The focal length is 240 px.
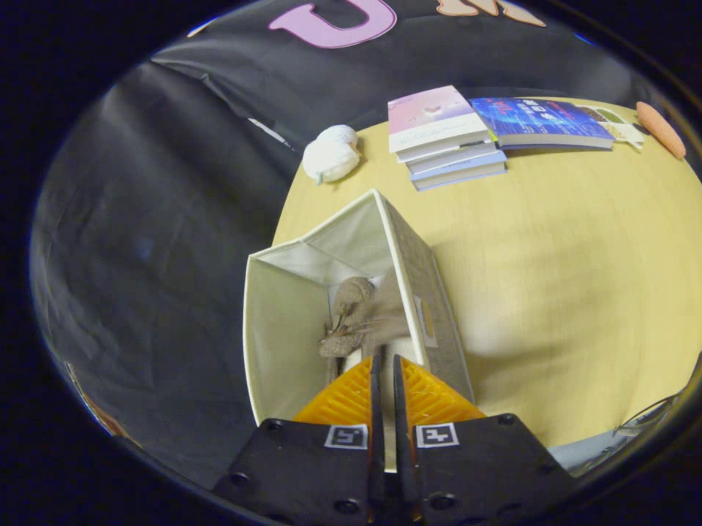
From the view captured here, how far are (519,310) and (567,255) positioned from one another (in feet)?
0.358

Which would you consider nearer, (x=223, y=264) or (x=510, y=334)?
(x=510, y=334)

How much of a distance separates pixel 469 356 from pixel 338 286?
229mm

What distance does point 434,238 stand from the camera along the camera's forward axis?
1.125 feet

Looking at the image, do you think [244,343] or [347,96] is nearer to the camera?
[244,343]

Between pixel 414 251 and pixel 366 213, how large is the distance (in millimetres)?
64

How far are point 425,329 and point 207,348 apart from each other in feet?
2.118

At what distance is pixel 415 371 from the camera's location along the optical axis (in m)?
0.113

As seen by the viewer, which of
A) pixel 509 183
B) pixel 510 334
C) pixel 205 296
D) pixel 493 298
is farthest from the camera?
pixel 205 296

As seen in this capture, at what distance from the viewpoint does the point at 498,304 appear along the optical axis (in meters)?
0.246

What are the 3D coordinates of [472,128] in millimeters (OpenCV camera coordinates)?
(169, -237, 271)

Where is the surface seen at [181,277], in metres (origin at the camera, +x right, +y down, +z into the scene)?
(-0.463, 0.039, 0.532)

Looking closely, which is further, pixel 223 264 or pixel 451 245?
pixel 223 264

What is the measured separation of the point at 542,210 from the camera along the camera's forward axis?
25.6cm

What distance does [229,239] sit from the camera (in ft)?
2.142

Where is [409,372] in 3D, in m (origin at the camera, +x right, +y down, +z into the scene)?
(0.029, 0.068, 0.113)

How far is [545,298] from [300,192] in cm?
64.8

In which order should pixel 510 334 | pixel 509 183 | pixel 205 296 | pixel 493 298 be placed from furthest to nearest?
pixel 205 296 > pixel 509 183 > pixel 493 298 > pixel 510 334

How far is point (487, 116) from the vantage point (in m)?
0.297

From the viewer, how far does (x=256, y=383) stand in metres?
0.226

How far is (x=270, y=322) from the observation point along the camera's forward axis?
284 mm

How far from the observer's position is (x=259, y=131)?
73.3 cm

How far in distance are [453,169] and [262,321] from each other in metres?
0.380
